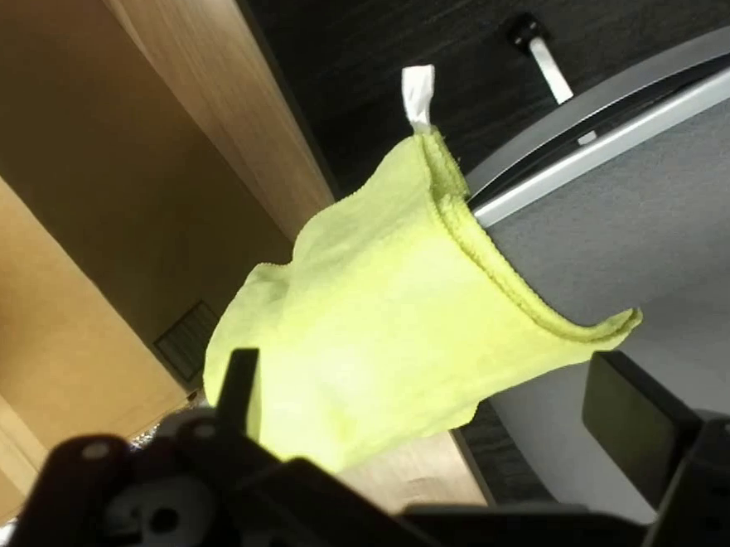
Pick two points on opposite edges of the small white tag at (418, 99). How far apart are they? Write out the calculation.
Actual size ≈ 3.5 cm
Endpoints: (418, 65), (418, 133)
Size in the image = 133 − 65 = 68 px
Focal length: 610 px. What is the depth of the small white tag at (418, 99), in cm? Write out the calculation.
Depth = focal length × actual size ÷ size in the image = 610 × 3.5 ÷ 68 = 31.4 cm
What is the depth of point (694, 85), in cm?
19.5
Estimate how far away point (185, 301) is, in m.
0.47
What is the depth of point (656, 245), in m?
0.21
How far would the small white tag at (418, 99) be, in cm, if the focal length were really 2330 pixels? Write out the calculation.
Depth = focal length × actual size ÷ size in the image = 2330 × 3.5 ÷ 68 = 119.9 cm
